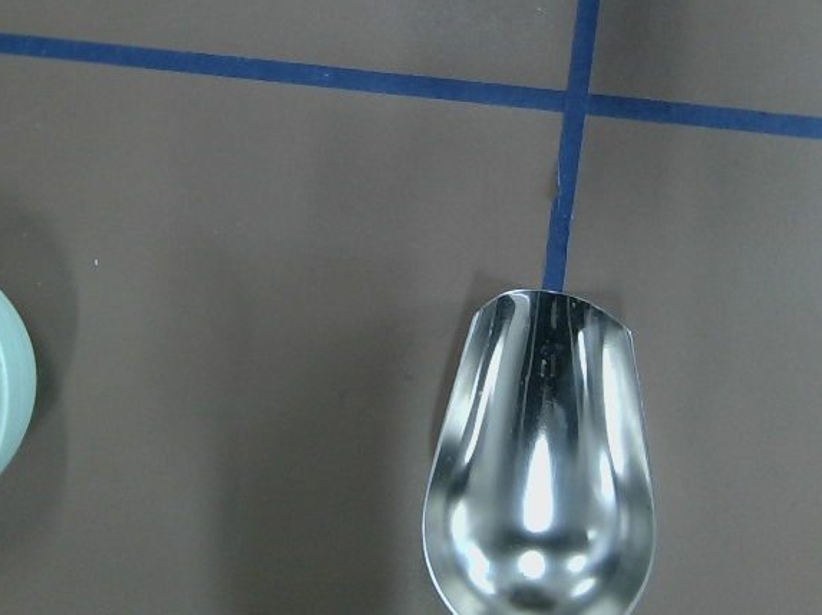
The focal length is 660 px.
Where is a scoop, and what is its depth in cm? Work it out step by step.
Pixel: (540, 525)
Edge pixels: (436, 452), (646, 452)
Span in the image = 646 - 436 = 210 px
Real span ≈ 9.3 cm
Depth = focal length × real span / span in the image = 660 × 9.3 / 210 = 29.2 cm
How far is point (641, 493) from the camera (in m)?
0.290
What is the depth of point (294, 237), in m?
0.317
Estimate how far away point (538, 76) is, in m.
0.310
